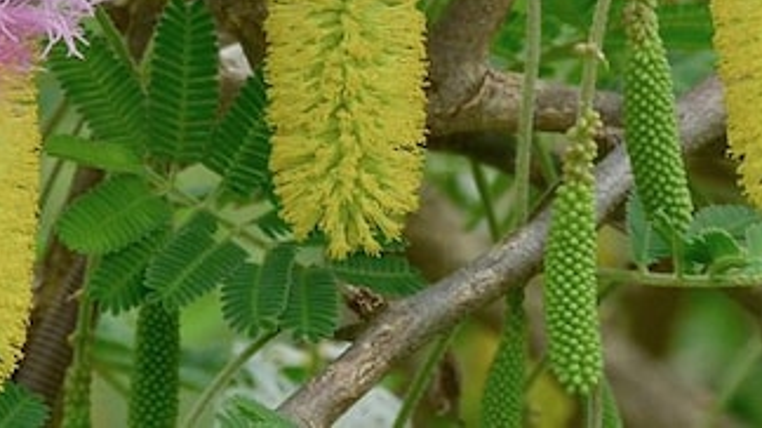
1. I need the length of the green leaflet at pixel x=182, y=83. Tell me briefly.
Around 21 mm, longest side.
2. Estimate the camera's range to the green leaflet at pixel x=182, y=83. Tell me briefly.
Looks like 490 mm.
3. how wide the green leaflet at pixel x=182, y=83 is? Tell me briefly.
Approximately 9 mm.
